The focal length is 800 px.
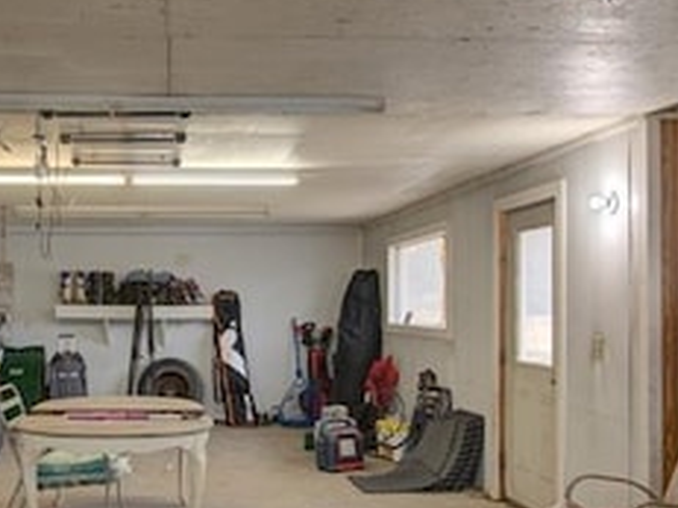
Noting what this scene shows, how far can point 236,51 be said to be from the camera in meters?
3.10

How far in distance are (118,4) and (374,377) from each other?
6.07 meters

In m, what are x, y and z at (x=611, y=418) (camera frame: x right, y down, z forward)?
(1.42, 0.91, 4.65)

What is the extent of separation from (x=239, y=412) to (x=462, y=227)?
374cm

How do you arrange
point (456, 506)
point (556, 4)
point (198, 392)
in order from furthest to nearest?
1. point (198, 392)
2. point (456, 506)
3. point (556, 4)

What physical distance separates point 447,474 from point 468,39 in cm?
397

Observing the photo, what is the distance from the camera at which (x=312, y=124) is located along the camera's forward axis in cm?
441

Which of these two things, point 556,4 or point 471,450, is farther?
point 471,450

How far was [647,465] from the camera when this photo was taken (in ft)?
14.2

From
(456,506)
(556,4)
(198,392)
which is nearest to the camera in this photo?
(556,4)

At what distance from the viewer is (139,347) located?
29.5ft

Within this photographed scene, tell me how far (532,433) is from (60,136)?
3.66 metres

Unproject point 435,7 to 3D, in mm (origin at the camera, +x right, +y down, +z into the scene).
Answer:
(285, -807, 2801)

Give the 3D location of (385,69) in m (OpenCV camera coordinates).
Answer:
(0.16, -0.76, 3.45)

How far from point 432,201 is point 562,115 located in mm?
3032

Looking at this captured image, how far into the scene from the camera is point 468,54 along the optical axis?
334 cm

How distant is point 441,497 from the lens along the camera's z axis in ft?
19.8

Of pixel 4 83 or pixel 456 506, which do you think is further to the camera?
pixel 456 506

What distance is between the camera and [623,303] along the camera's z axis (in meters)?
4.55

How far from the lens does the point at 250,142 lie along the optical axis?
4804 millimetres

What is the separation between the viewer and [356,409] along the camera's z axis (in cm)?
845

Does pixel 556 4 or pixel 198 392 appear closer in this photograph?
pixel 556 4

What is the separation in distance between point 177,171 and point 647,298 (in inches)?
121
